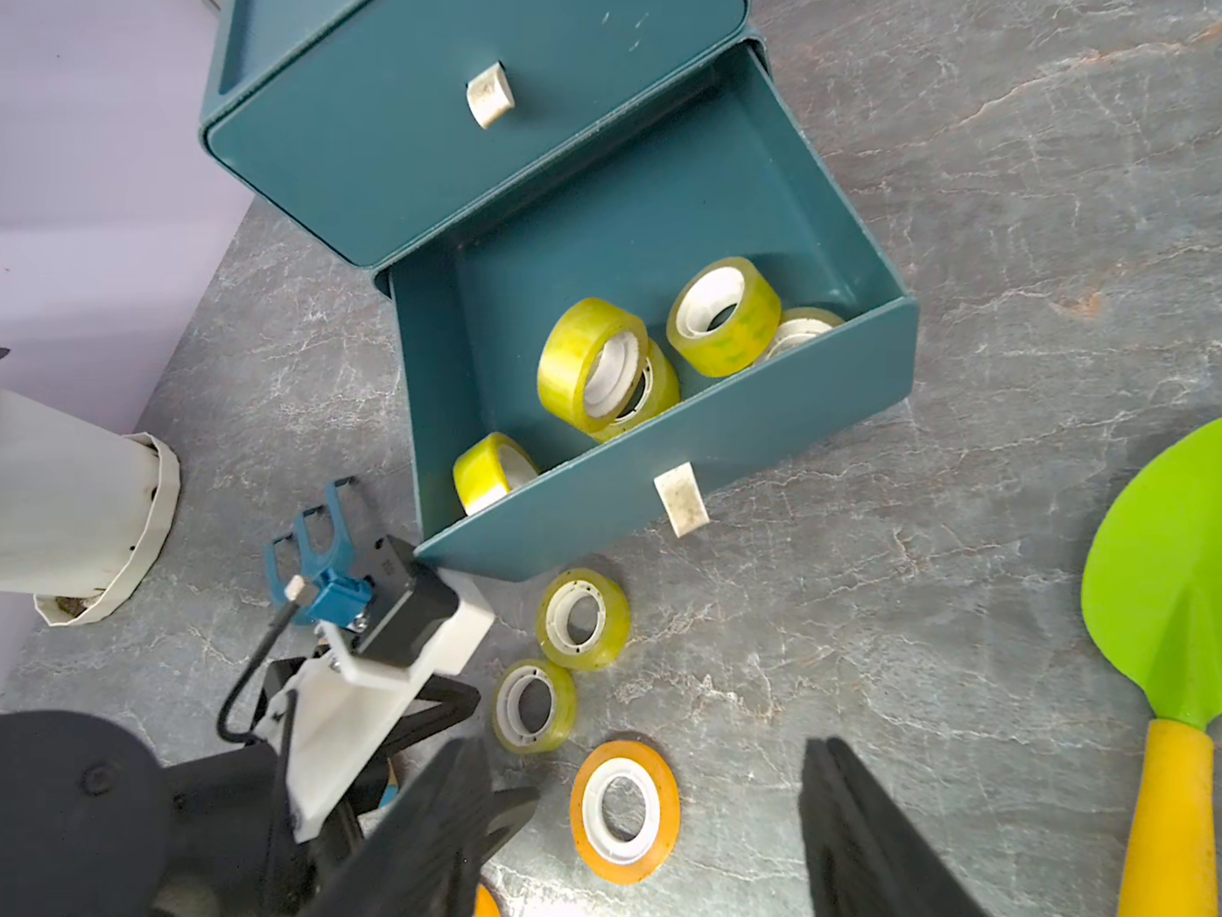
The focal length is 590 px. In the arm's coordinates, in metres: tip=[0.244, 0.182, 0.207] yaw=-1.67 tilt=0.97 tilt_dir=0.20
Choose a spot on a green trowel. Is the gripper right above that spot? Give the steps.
Green trowel: pixel (1209, 585)
Spot straight below the gripper: (813, 759)
Error right in the image ≈ 0.154 m
Error up in the image ≈ 0.058 m
Image right, in the arm's axes = (cos(yaw), sin(yaw)) = (cos(-1.67), sin(-1.67)) = (-0.099, -0.995)
Image up, in the arm's axes = (-sin(yaw), cos(yaw)) = (0.995, -0.099)
Move = error right · image right + error up · image up = 0.154 · (-0.099, -0.995) + 0.058 · (0.995, -0.099) = (0.042, -0.159) m
New position = tip + move = (0.244, 0.182) + (0.042, -0.159) = (0.286, 0.023) m
Distance to move = √(0.042² + (-0.159)²) = 0.164 m
Lined up (within 0.02 m)? 0.164 ≥ 0.02, so no
